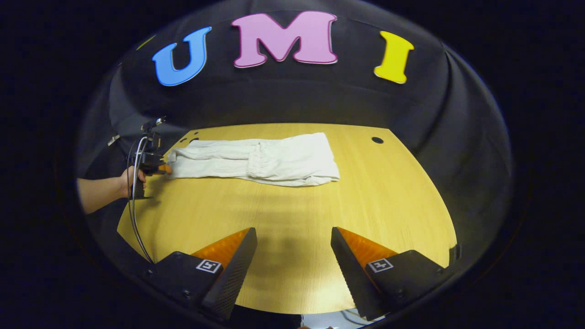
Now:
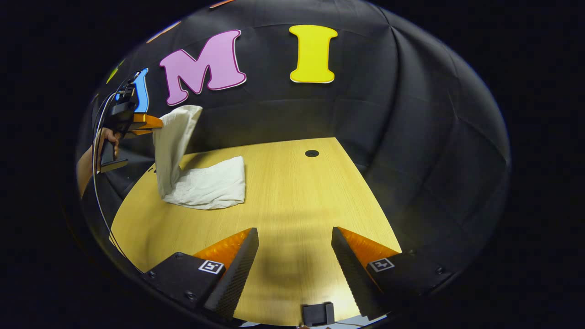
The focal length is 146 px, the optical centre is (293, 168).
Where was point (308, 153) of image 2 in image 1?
[374, 139]
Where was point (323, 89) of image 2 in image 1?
[394, 87]
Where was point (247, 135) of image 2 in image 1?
[317, 113]
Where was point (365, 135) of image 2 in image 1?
[414, 132]
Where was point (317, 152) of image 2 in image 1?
[381, 140]
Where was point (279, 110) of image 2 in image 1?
[356, 96]
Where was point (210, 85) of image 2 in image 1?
[297, 56]
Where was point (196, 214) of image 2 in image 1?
[281, 192]
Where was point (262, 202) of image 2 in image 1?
[356, 180]
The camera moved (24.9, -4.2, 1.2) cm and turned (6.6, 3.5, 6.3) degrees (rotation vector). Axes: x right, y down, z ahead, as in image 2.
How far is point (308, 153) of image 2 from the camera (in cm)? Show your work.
In image 1: (374, 139)
Lens distortion: too large to triangulate
Estimated depth ≈ 57.4 cm
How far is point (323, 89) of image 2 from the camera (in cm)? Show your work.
In image 1: (394, 87)
Lens distortion: too large to triangulate
Estimated depth ≈ 47.3 cm
